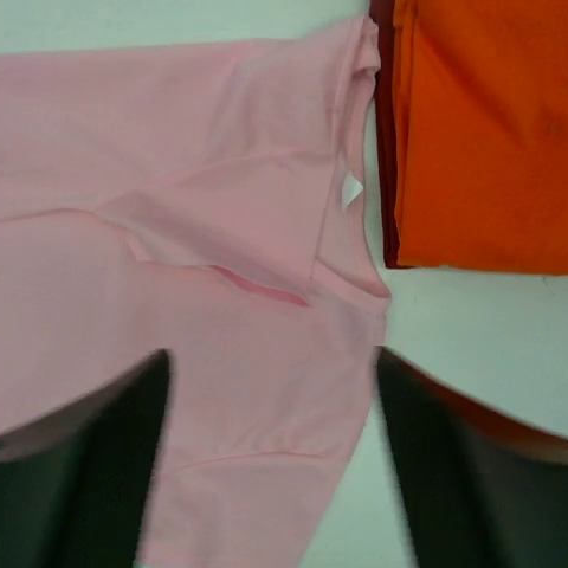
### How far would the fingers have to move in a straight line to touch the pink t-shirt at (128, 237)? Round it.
~23 centimetres

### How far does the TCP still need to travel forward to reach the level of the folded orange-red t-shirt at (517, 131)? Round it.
~19 centimetres

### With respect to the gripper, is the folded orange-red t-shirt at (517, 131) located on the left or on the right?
right

